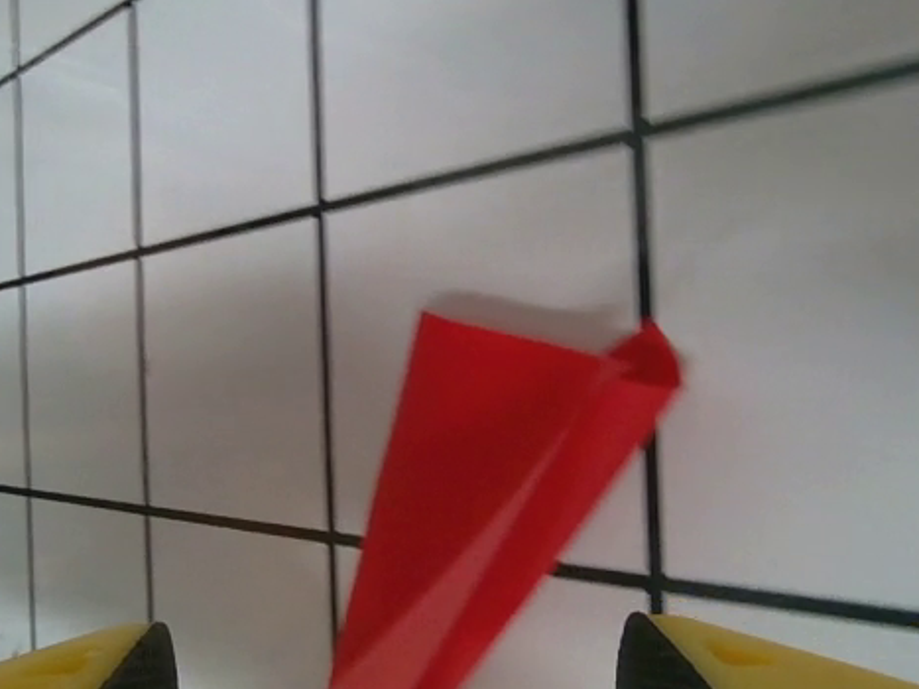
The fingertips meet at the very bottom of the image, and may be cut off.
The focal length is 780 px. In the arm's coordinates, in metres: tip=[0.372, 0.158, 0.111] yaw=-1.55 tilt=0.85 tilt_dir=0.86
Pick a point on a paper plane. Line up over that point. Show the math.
Paper plane: at (489, 485)
Going straight down, the gripper lands at: (689, 549)
Gap right in the image ~ -0.049 m
Gap up in the image ~ 0.013 m
Image right, in the arm's axes = (cos(yaw), sin(yaw)) = (cos(-1.55), sin(-1.55)) = (0.021, -1.000)
Image up, in the arm's axes = (-sin(yaw), cos(yaw)) = (1.000, 0.021)
Move = gap right * image right + gap up * image up = -0.049 * (0.021, -1.000) + 0.013 * (1.000, 0.021) = (0.012, 0.049) m
New position = tip + move = (0.372, 0.158) + (0.012, 0.049) = (0.384, 0.207) m
Distance to move = sqrt(0.012**2 + 0.049**2) = 0.050 m
Lined up already (within 0.02 m)? 0.050 >= 0.02, so no
